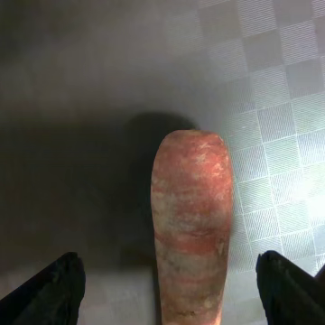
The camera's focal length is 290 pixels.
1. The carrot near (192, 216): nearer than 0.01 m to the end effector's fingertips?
No
